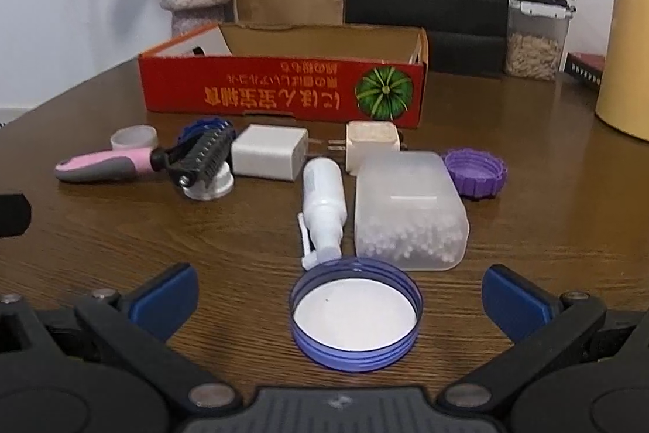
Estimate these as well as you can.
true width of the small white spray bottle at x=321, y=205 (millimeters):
31
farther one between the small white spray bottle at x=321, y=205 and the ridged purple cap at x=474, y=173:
ridged purple cap
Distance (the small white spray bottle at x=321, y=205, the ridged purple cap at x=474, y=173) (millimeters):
127
